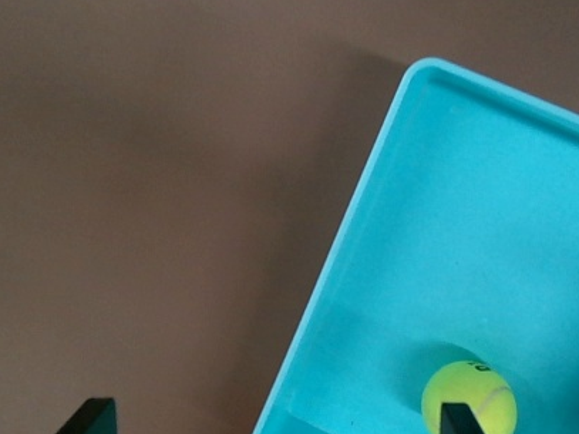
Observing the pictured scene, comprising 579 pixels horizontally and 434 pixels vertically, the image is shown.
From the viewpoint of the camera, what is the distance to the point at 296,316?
426mm

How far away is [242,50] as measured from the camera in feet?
1.245

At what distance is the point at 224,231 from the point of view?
421mm

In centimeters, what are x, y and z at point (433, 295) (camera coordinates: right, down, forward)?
(10.5, 5.7, 39.6)

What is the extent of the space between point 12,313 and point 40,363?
0.051 meters

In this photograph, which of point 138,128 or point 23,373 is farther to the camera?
point 23,373

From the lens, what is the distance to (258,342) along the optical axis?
1.444 ft

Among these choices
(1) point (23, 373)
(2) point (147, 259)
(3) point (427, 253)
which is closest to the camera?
(3) point (427, 253)

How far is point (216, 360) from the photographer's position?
0.455 meters

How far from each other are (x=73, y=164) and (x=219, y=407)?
9.12 inches

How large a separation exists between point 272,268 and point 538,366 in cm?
20.8

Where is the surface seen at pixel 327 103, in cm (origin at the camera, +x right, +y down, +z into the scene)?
(2.7, -7.8, 37.4)

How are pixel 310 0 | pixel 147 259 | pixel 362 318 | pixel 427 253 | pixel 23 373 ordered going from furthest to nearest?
pixel 23 373, pixel 147 259, pixel 362 318, pixel 427 253, pixel 310 0

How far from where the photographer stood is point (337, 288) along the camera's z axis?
41.2 centimetres

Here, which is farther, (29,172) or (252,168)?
(29,172)

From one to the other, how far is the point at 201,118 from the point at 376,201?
0.139 meters

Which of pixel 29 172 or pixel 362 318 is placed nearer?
pixel 362 318

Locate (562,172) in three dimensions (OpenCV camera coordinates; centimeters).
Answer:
(17.8, -2.9, 34.9)

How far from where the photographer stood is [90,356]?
1.595 ft

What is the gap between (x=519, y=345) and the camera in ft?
1.275

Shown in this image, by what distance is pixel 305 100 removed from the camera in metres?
0.378

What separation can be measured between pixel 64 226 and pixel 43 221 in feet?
0.065

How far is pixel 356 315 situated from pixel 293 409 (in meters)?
0.105
